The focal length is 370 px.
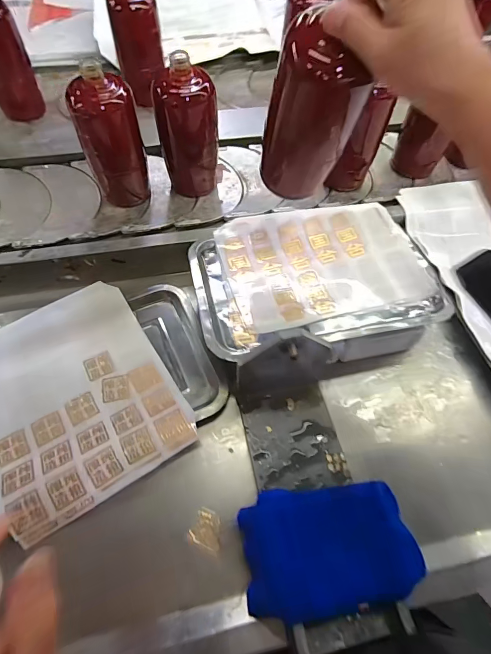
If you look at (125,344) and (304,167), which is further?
(125,344)

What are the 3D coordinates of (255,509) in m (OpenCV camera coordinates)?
(0.009, 0.175, 0.353)

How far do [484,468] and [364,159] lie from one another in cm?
45.5

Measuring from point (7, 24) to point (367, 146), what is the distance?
23.17 inches

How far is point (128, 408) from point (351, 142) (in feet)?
1.63

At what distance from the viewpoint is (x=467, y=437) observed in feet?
1.40

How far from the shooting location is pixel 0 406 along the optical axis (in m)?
0.42

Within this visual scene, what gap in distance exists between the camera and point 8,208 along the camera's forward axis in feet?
1.84

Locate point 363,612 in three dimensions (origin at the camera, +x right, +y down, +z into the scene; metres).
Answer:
(0.105, 0.254, 0.328)

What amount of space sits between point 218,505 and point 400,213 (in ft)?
1.62

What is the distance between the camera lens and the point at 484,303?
0.27 m

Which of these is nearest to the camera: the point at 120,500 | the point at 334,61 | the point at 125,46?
the point at 334,61

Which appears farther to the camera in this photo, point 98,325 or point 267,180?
point 98,325

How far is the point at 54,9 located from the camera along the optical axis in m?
0.92

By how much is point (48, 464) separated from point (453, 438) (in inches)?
17.72

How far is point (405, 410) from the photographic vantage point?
1.464 ft

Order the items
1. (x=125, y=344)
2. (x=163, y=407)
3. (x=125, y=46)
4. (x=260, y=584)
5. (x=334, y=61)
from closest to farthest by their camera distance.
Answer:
1. (x=334, y=61)
2. (x=260, y=584)
3. (x=163, y=407)
4. (x=125, y=344)
5. (x=125, y=46)

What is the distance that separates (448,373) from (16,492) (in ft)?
1.68

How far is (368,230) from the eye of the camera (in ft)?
1.72

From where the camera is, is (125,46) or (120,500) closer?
(120,500)

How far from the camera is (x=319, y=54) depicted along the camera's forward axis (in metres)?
0.29

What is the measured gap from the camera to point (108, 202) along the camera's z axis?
58.1 cm

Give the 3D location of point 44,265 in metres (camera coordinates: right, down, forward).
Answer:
(-0.284, -0.087, 0.521)
